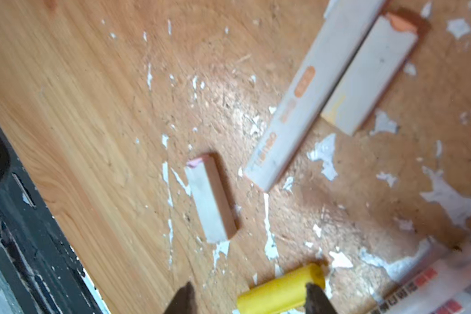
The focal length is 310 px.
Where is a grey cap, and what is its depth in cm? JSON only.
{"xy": [212, 200], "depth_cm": 13.9}
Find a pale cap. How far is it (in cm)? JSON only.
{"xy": [370, 75], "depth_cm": 10.0}
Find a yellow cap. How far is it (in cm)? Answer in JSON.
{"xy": [278, 295], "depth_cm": 13.4}
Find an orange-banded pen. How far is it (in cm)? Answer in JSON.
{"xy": [337, 24], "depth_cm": 10.2}
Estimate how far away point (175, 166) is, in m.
0.159
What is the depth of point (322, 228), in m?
0.126
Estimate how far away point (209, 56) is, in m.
0.138
